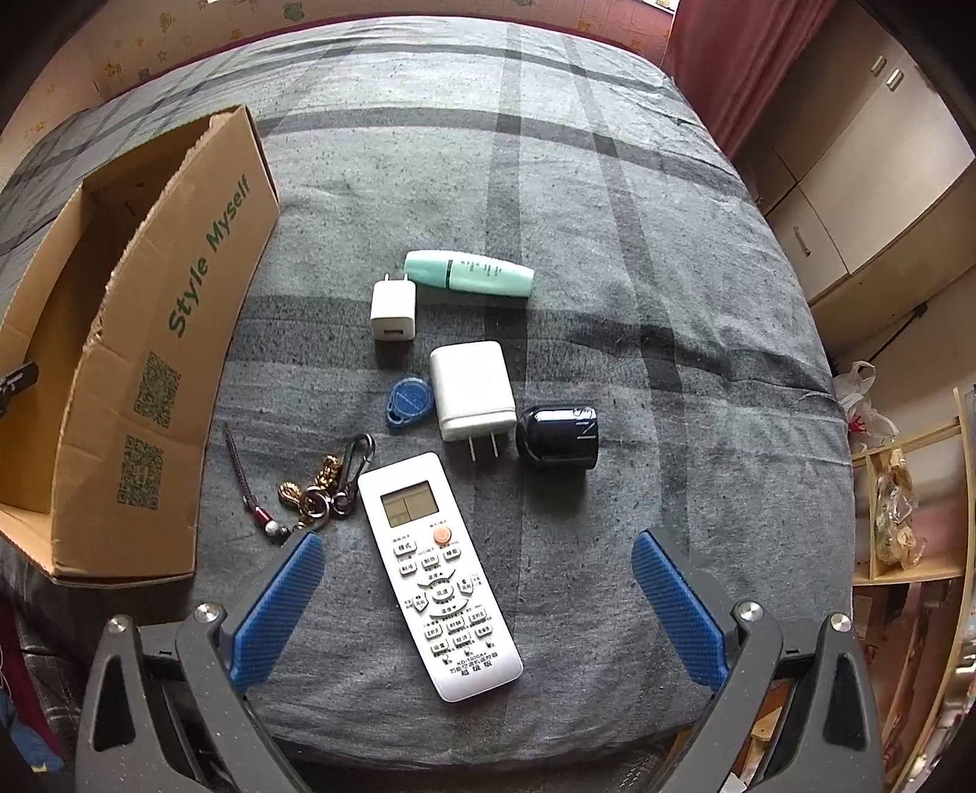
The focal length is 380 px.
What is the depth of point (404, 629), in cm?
18.3
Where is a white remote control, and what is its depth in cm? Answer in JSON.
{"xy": [443, 577], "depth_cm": 18.2}
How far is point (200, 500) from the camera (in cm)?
18.5
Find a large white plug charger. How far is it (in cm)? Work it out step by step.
Location: (473, 391)
Edge pixels: (464, 343), (480, 436)
Size in the image = √((480 - 464)² + (436 - 343)²) = 94 px
Actual size ≈ 5.5 cm
Distance from the camera = focal length · actual size / size in the image = 380 · 5.5 / 94 = 22.2 cm
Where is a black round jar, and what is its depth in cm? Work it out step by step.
Location: (559, 437)
Edge pixels: (515, 437), (599, 437)
Size in the image = 599 - 515 = 84 px
Actual size ≈ 4.7 cm
Distance from the camera = focal length · actual size / size in the image = 380 · 4.7 / 84 = 21.3 cm
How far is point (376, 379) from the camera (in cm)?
22.4
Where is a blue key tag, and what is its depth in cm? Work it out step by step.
Location: (407, 397)
Edge pixels: (404, 378), (412, 426)
Size in the image = √((412 - 404)² + (426 - 378)²) = 49 px
Actual size ≈ 3.0 cm
Distance from the camera = focal length · actual size / size in the image = 380 · 3.0 / 49 = 23.3 cm
